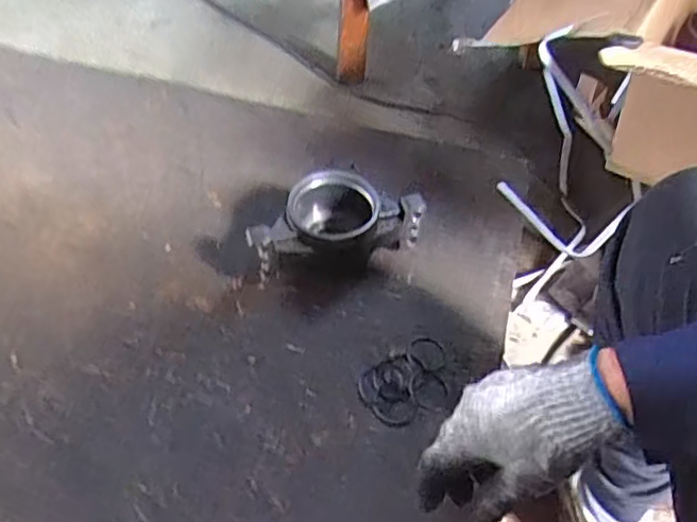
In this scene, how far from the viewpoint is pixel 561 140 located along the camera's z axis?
1293mm

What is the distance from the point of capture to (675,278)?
0.484 metres

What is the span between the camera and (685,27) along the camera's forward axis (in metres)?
1.020

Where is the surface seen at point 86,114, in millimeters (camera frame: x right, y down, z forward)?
(-423, -237, 1076)

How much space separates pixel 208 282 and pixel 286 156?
0.309 m

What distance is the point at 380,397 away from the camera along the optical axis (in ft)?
2.577

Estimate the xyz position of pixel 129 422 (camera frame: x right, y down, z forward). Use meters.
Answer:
(-0.246, 0.182, 0.748)

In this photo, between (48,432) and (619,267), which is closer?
(619,267)

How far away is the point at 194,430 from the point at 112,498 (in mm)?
107

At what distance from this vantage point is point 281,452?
2.430 feet

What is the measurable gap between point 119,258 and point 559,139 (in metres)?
0.848

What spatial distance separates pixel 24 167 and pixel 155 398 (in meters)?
0.460

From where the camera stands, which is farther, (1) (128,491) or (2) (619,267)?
(1) (128,491)

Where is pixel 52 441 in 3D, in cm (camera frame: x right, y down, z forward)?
(-32.2, 19.7, 72.7)

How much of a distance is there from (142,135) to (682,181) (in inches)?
32.83

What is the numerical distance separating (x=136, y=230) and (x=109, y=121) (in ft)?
0.814

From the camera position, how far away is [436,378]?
2.658ft

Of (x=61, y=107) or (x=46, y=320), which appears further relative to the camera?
(x=61, y=107)

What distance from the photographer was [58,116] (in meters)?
1.071

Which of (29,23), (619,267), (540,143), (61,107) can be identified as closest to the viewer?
(619,267)

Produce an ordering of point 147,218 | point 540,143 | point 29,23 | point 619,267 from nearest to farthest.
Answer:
point 619,267 → point 147,218 → point 540,143 → point 29,23

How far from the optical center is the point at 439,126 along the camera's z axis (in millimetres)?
1432

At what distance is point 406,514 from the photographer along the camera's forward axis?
27.50 inches
